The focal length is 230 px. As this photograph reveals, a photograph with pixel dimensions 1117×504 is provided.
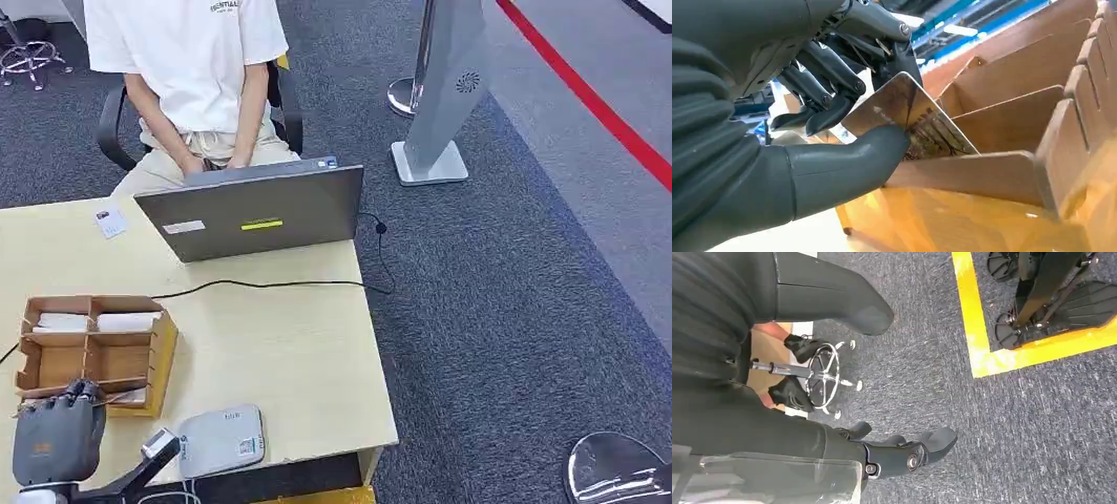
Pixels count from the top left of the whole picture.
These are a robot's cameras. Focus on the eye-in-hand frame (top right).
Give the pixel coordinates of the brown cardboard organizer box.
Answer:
(1007,173)

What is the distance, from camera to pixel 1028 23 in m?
0.19

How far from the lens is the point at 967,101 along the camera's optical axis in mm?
201

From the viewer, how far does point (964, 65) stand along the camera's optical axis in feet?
0.81

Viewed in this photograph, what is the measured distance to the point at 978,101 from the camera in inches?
7.64

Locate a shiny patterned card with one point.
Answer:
(903, 102)

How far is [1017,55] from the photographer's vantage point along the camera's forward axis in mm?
162

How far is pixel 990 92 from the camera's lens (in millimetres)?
185

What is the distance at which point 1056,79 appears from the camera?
152 mm

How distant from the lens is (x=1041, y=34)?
18.4 cm

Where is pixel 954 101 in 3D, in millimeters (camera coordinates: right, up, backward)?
(49, 23, -198)
